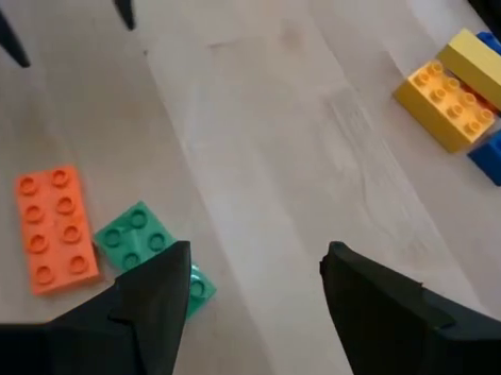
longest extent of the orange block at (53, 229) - 6.4 cm
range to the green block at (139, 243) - 17.9 cm
